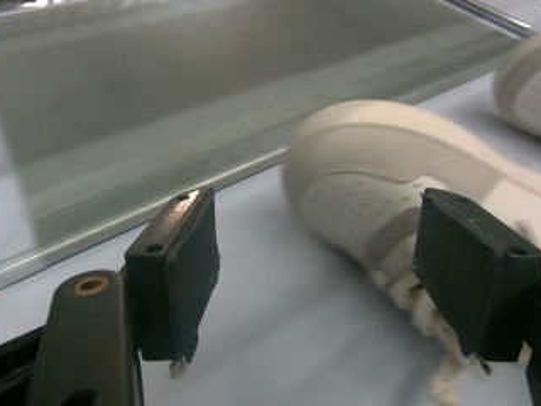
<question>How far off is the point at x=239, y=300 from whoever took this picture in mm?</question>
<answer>Maybe 168 millimeters.</answer>
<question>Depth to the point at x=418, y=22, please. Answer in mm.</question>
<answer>The depth is 359 millimeters.</answer>
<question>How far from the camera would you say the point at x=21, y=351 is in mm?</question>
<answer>The depth is 63 millimeters.</answer>
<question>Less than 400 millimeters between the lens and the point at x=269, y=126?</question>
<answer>yes</answer>
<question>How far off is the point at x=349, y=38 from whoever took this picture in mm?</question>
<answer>Roughly 332 millimeters.</answer>
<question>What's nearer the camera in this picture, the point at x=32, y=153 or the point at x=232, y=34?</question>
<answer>The point at x=32, y=153 is closer to the camera.</answer>
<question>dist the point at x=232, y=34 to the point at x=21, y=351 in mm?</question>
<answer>About 318 millimeters, straight-line.</answer>
